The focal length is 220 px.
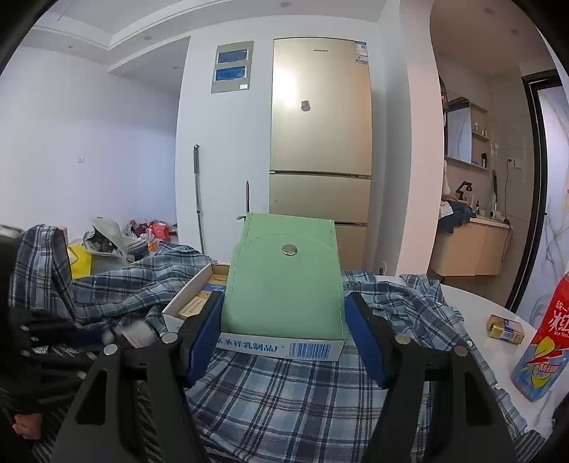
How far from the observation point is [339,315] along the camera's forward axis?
117 millimetres

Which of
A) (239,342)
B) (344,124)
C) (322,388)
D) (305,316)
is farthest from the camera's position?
(344,124)

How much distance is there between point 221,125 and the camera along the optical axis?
5.033 feet

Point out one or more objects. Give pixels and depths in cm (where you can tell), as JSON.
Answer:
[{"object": "round white table", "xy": [473, 303]}, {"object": "green felt pouch", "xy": [285, 281], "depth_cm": 12.8}, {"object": "fridge", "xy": [320, 142], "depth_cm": 101.5}, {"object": "cardboard box", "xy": [277, 347], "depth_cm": 24.4}, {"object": "small gold packet", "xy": [505, 329]}, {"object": "blue plaid shirt", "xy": [320, 392], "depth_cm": 19.9}]

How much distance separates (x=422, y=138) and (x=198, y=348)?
1384 millimetres

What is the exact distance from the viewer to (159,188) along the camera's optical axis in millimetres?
3034

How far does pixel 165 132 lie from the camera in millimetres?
2912

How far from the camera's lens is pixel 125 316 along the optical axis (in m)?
0.261

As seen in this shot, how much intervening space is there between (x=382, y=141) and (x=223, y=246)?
1552mm

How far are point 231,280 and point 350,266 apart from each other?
1.126 metres

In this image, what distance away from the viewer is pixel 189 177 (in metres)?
1.685

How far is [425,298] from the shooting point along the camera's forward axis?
1.014 ft

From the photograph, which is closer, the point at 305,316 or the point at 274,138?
the point at 305,316

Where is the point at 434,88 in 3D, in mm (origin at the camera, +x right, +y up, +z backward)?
(926, 916, -863)

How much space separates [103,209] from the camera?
2.044m

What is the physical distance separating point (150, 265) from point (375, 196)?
1.563 meters

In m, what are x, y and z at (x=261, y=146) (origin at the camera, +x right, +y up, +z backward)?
(-0.169, 0.693, -1.548)

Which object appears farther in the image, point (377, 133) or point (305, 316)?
point (377, 133)
